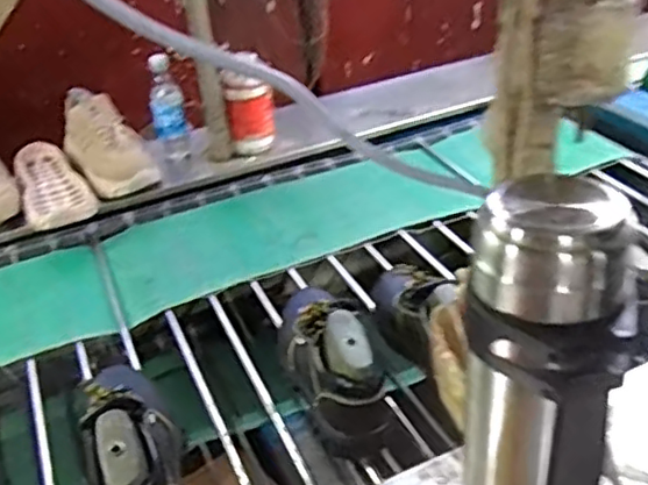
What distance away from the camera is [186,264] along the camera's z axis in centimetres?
134.0

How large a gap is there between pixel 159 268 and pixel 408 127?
700mm

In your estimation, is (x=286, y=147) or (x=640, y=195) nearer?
(x=640, y=195)

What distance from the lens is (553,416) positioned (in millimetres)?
499

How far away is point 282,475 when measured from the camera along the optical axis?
4.650ft

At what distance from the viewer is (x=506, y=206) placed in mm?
486

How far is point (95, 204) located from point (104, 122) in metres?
0.187

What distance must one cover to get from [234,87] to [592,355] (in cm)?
119.3

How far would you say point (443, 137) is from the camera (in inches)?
67.32

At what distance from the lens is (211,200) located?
1553 millimetres

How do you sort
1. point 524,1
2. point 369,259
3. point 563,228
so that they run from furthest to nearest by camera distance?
point 369,259
point 524,1
point 563,228

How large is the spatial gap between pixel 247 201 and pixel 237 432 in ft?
1.548

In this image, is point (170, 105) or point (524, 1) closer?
point (524, 1)

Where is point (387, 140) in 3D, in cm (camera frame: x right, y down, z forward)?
(15.1, -24.0, 172.3)

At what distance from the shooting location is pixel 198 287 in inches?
51.54

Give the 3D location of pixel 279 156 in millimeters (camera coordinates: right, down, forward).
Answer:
(-99, -193, 1656)

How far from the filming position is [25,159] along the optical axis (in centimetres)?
166.1

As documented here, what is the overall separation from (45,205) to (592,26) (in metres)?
1.203

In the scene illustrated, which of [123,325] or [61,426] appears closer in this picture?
[123,325]

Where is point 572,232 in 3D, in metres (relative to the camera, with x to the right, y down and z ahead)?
(0.155, -0.006, 0.449)

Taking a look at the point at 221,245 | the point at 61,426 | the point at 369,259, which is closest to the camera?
the point at 221,245

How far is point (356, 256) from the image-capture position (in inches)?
78.95

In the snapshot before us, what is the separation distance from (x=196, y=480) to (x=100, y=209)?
23.76 inches
